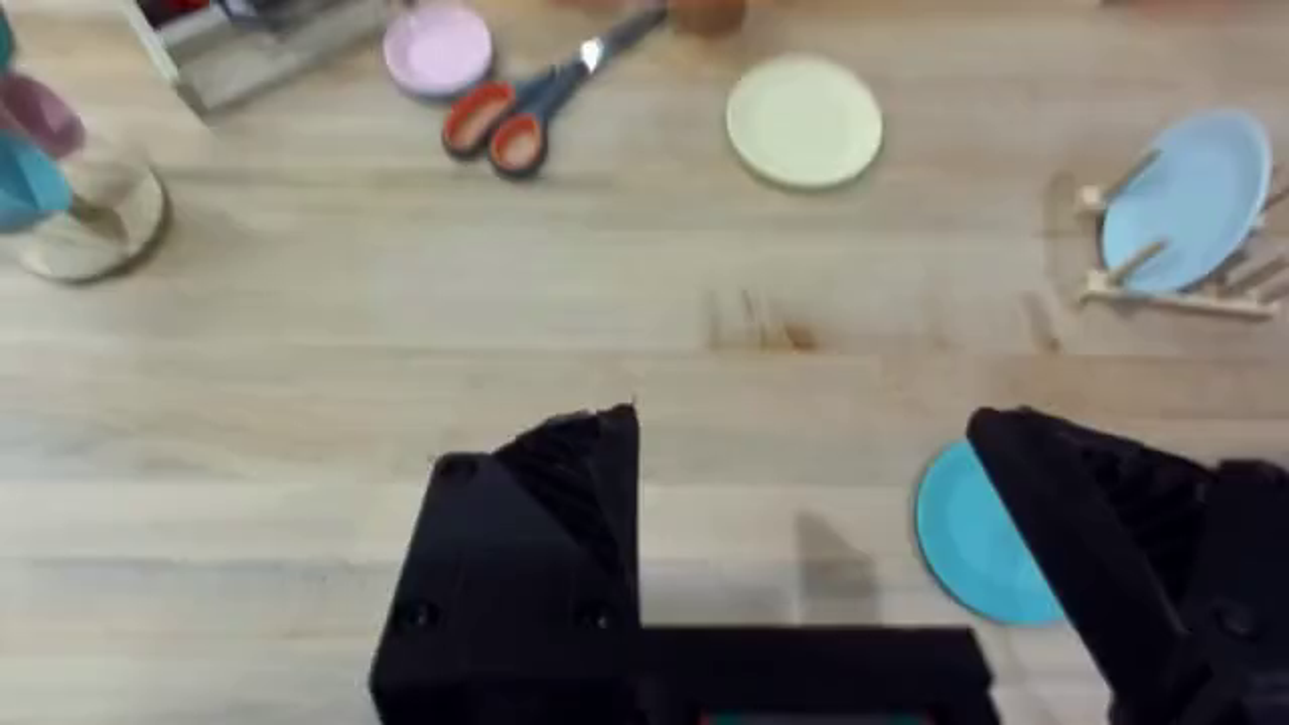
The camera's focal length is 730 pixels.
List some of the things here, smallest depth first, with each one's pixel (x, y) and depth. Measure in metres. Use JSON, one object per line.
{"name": "light blue plate", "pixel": [1205, 192], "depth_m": 0.438}
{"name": "light blue plate", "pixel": [971, 544], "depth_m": 0.446}
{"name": "mug holder stand", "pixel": [93, 240], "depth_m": 0.497}
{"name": "scissors", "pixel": [506, 121], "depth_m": 0.530}
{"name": "cream plate", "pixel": [800, 121], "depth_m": 0.548}
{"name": "pink plate", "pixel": [436, 49], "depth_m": 0.555}

